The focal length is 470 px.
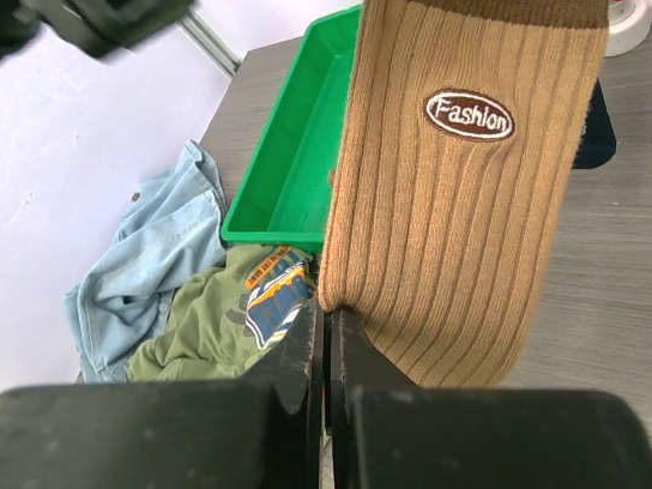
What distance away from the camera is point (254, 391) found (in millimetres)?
36

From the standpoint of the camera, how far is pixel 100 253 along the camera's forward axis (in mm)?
822

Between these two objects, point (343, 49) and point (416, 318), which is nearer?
point (416, 318)

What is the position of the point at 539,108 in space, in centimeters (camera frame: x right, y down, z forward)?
(6.3, -4.0, 13.7)

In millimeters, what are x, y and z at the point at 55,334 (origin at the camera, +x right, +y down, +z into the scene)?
(-447, 150, 779)

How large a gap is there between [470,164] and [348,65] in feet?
2.04

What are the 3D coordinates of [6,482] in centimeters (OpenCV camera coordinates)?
(-2.1, 1.6, 3.0)

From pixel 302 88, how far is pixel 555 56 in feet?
1.93

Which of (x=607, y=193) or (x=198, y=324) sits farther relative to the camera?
(x=198, y=324)

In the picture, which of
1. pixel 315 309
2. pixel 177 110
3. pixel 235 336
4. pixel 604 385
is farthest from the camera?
pixel 177 110

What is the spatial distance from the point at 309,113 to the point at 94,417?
694mm

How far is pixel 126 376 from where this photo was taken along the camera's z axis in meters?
0.60

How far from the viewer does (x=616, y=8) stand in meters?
0.44

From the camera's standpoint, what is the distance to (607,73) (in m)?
0.45

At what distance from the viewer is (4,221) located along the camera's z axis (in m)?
0.71

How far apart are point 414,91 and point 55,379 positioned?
0.85m

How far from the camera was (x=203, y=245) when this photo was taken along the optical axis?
64.9cm

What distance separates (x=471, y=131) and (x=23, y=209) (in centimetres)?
77.9

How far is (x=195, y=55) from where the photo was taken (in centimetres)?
92.3

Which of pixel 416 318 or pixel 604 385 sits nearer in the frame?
pixel 416 318

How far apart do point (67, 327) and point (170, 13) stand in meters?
0.83

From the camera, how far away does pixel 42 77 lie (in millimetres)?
733

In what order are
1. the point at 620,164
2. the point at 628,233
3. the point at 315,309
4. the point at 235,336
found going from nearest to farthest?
the point at 315,309 < the point at 628,233 < the point at 620,164 < the point at 235,336
